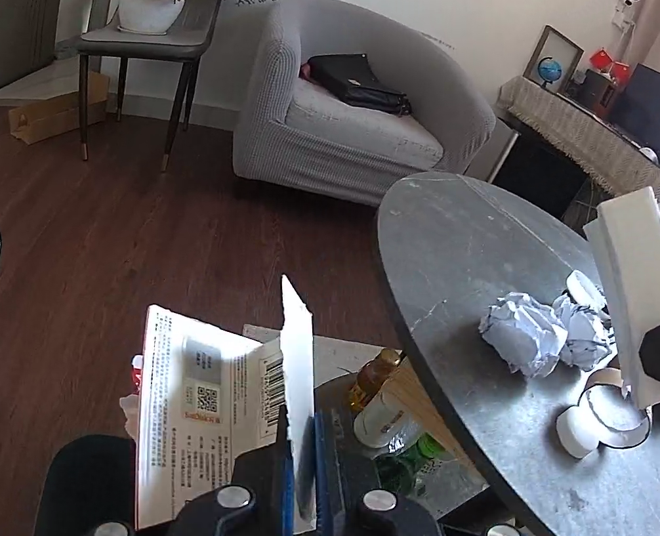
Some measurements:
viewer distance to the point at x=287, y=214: 125.5 cm
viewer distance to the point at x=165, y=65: 142.0 cm
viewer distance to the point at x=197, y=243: 101.6 cm
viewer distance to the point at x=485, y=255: 32.1 cm
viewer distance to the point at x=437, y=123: 122.3 cm
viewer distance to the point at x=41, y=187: 98.9 cm
